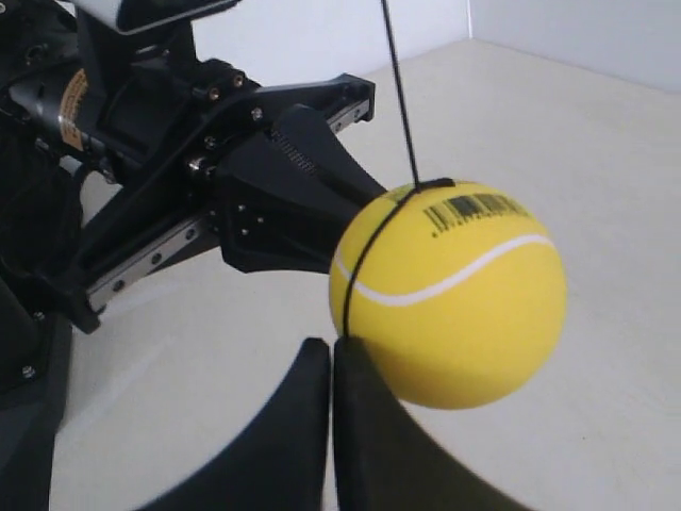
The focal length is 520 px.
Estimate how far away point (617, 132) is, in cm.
57.8
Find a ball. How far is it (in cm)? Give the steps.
Location: (460, 295)
Edge pixels: (386, 227), (533, 374)
Apparent size = √((533 - 386)² + (374 - 227)²) = 208 px
Real size ≈ 4.5 cm
Distance from the camera = focal length · real size / apparent size = 520 · 4.5 / 208 = 11.2 cm
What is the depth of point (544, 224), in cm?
46.8
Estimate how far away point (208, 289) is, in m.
0.48
